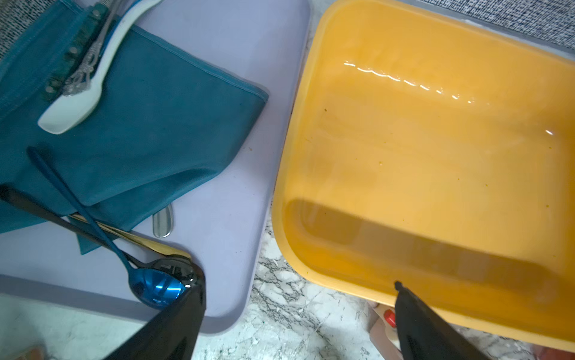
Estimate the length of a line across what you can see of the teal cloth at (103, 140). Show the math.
Actual size ≈ 19.5 cm
Edges: (67, 214), (155, 36)
Apparent size = √((155 − 67)² + (214 − 36)²) = 199 px
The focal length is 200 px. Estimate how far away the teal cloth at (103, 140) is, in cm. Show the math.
Depth = focal length × actual size / apparent size = 200 × 19.5 / 199 = 19.6 cm
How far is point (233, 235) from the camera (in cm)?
21.4
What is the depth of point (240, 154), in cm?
22.4
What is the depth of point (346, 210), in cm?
23.0
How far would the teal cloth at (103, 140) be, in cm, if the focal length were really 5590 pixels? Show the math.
Depth = focal length × actual size / apparent size = 5590 × 19.5 / 199 = 547.8 cm
